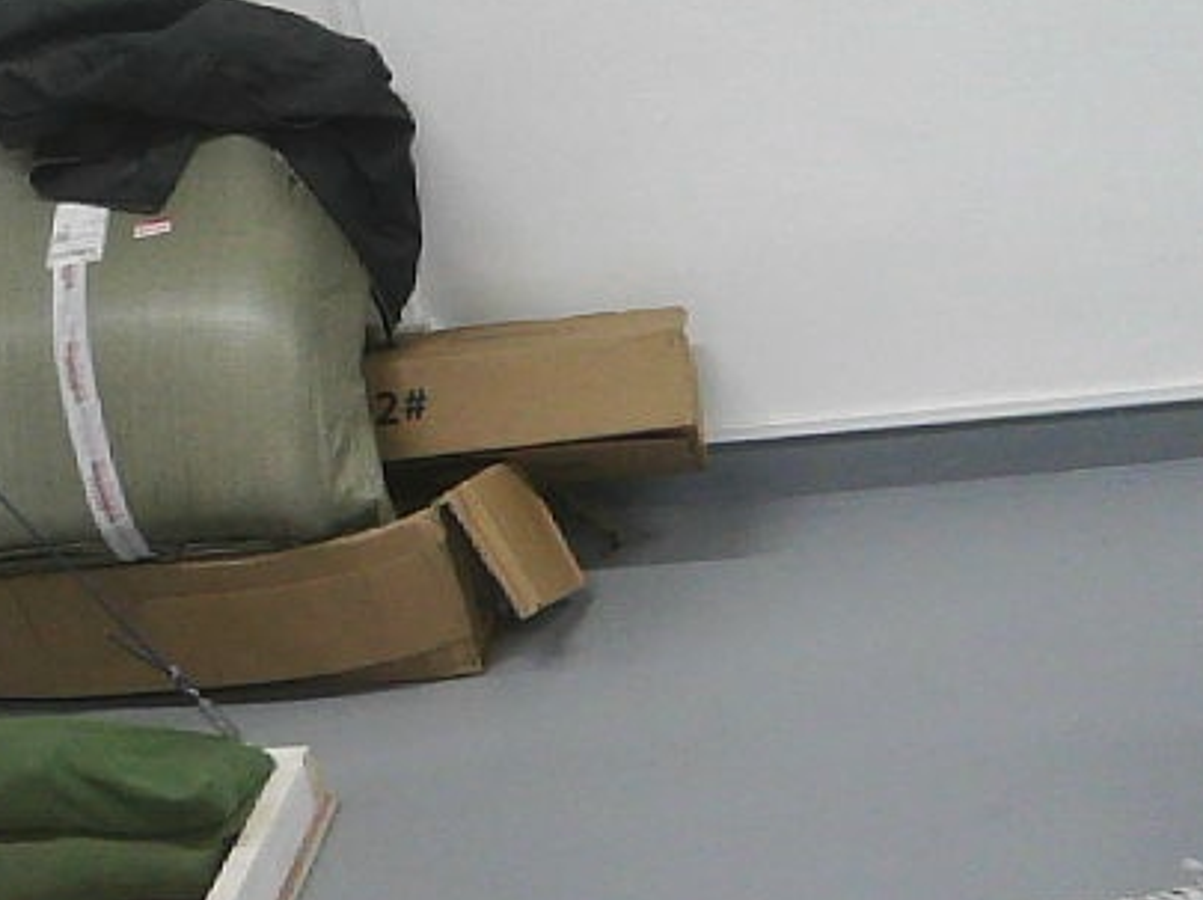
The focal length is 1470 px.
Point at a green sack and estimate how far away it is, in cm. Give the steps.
Location: (25, 776)
Endpoints: (39, 716), (43, 832)
Size in pixels = sqrt((43 - 39)^2 + (832 - 716)^2) = 116 px
Physical size ≈ 13.4 cm
Distance from the camera = focal length * physical size / size in pixels = 1470 * 13.4 / 116 = 169.8 cm
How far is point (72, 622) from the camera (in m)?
2.030
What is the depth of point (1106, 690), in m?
1.859
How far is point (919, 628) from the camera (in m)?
2.055
